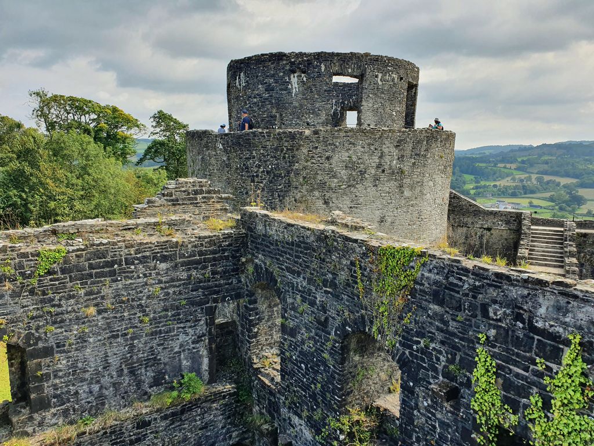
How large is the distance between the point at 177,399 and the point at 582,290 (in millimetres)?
7899

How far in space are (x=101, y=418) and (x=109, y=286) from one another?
8.93 feet

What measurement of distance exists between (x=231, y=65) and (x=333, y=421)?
13.2 m

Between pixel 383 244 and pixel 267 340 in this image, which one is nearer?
pixel 383 244

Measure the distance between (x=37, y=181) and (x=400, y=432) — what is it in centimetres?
2263

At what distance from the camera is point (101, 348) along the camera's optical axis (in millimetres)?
7781

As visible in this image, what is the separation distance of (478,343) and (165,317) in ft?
20.5

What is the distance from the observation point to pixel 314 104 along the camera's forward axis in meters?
14.7

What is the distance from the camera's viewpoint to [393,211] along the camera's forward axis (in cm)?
1348

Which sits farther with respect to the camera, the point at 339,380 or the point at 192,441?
the point at 192,441

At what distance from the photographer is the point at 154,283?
8.08 m

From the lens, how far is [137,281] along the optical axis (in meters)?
7.92

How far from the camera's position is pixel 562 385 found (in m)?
3.91

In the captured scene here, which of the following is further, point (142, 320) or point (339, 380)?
point (142, 320)

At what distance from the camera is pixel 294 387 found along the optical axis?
789 cm

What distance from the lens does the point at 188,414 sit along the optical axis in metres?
8.62

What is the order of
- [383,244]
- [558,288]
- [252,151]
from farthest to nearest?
[252,151] > [383,244] > [558,288]

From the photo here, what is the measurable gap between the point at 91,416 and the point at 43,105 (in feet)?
104

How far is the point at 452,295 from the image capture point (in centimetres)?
484

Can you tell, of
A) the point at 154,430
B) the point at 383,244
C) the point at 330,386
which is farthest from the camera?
the point at 154,430

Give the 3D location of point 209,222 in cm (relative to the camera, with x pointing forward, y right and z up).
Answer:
(909, -205, 1)

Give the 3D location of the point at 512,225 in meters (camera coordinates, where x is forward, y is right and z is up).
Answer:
(18.73, 10.44, -0.10)

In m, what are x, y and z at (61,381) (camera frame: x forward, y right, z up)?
(7.49, -4.55, -3.06)
